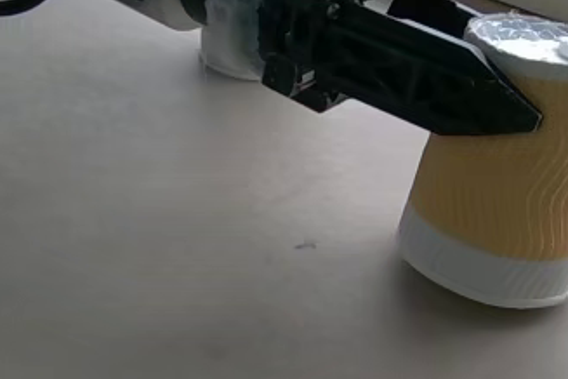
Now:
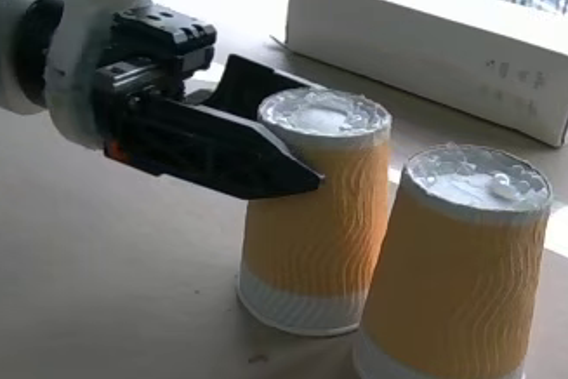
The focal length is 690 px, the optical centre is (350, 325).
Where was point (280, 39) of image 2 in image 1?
out of view
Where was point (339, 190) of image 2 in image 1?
moved
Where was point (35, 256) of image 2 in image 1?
[82, 146]
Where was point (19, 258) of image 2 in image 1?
[66, 147]
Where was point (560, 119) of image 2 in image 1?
out of view
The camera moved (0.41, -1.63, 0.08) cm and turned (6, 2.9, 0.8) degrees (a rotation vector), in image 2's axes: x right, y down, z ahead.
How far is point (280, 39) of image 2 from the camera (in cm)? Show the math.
In image 1: out of view, so can't triangulate
Depth ≈ 61.4 cm
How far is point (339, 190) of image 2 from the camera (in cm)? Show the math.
In image 1: it moved, so can't triangulate
Depth ≈ 26.2 cm
